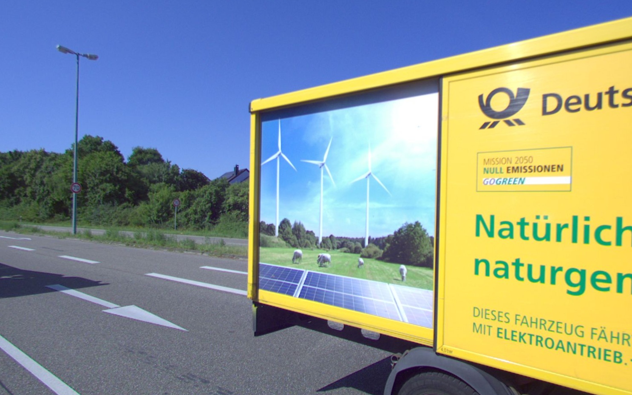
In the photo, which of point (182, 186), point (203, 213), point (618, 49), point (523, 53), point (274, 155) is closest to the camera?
point (618, 49)

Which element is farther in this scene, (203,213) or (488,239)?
(203,213)

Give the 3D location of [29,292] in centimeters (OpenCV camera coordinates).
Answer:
(-535, 172, 775)

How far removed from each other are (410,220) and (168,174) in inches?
2673

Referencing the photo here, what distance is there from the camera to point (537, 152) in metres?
1.91

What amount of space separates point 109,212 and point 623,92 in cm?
5378

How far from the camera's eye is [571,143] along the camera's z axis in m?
1.84

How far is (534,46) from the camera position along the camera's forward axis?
74.9 inches

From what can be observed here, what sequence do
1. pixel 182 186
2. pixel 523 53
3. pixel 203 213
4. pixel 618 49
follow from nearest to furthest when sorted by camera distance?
pixel 618 49 < pixel 523 53 < pixel 203 213 < pixel 182 186

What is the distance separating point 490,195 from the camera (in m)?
2.07

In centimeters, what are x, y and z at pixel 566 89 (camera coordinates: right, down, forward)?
(107, -45, 185)

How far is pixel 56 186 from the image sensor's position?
5554 centimetres

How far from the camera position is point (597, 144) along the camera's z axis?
1.78 m

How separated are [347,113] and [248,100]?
88 cm

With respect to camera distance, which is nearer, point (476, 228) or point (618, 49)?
point (618, 49)

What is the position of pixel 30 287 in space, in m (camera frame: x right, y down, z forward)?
(-5.69, 1.75, 8.29)

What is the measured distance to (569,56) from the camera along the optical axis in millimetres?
1838

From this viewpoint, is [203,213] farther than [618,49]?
Yes

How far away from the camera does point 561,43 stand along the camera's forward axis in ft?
6.01

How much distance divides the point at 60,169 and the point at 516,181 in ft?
218

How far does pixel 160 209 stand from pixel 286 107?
1691 inches

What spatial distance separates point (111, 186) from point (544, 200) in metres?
56.0

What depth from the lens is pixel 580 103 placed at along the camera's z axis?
1.82m
